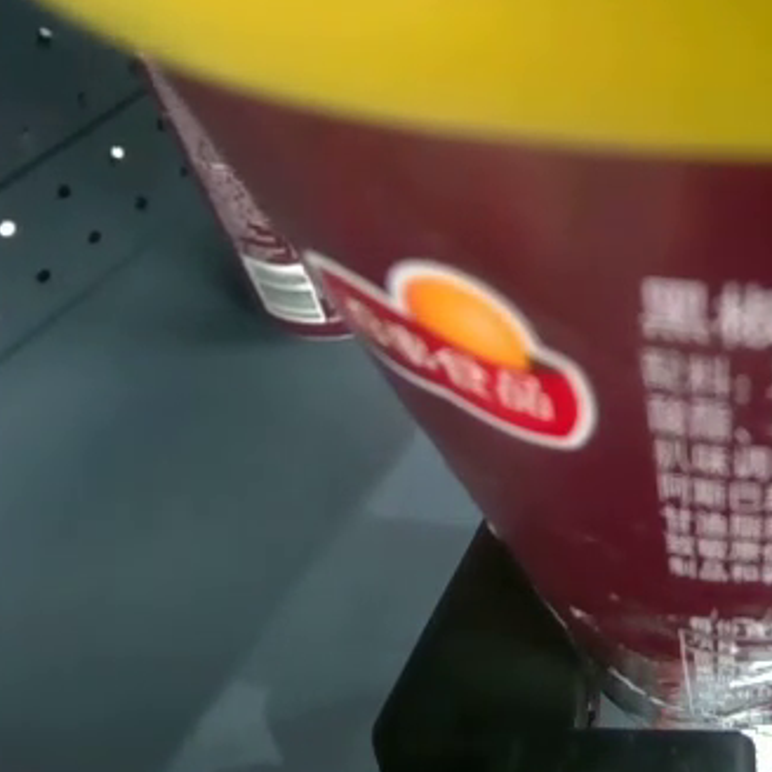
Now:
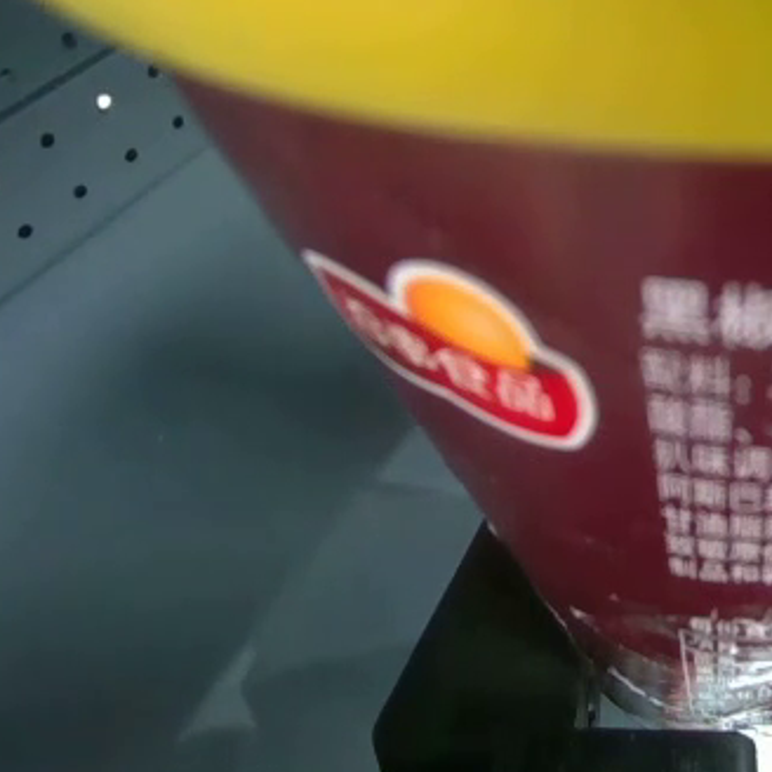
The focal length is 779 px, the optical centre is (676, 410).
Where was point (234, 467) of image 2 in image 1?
[239, 493]
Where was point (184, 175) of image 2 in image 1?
[192, 218]
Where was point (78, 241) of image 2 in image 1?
[93, 284]
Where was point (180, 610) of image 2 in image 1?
[188, 631]
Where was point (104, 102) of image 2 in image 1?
[117, 153]
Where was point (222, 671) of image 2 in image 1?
[228, 688]
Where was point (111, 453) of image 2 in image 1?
[124, 483]
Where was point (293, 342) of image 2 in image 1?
[294, 373]
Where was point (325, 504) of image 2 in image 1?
[325, 527]
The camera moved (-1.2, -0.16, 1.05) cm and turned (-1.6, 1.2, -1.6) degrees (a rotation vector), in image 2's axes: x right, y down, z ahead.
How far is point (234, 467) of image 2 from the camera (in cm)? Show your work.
Same point in image 1: (239, 493)
Lens distortion: small
With the camera's turn undone = (239, 493) rotated by (1.6, -1.2, 1.6) degrees = (216, 459)
Disparity in x = 216 - 234 = -18 px
Pixels from centre = 216 - 676 = -460 px
Depth = (focal length × move right - pixels from centre × move ahead) / disparity = (779 × (-1.2) - (-460) × 1.05) / (-18) = (-934.8 - (-483)) / (-18) = -451.8 / (-18) = 25.1 cm
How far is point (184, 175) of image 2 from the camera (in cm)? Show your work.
Same point in image 1: (192, 218)
Lens distortion: small
With the camera's turn undone = (192, 218) rotated by (1.6, -1.2, 1.6) degrees = (171, 178)
Disparity in x = 171 - 184 = -13 px
Pixels from centre = 171 - 676 = -505 px
Depth = (focal length × move right - pixels from centre × move ahead) / disparity = (779 × (-1.2) - (-505) × 1.05) / (-13) = (-934.8 - (-530.25)) / (-13) = -404.55 / (-13) = 31.1 cm
